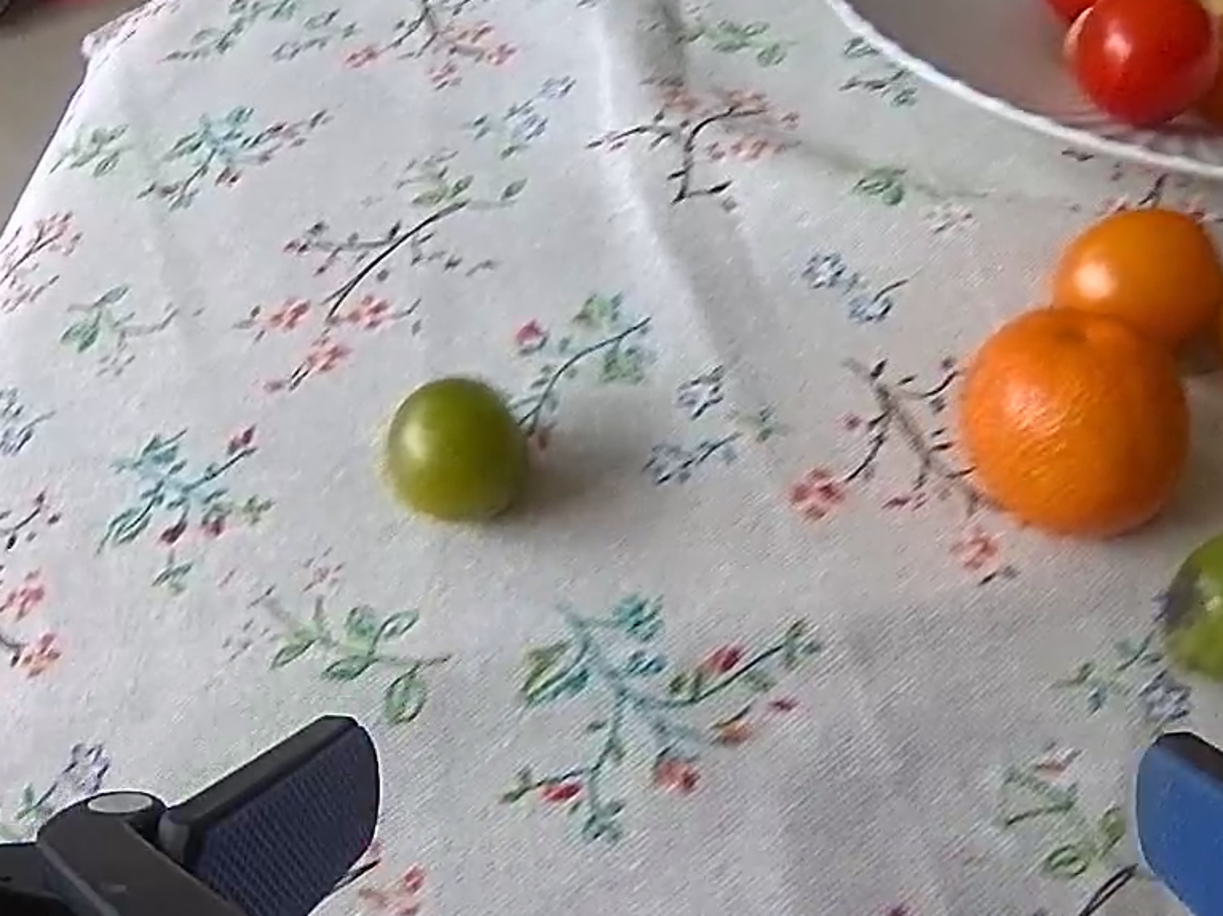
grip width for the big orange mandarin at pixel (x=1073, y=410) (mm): 42
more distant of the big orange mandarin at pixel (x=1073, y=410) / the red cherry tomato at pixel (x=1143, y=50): red cherry tomato
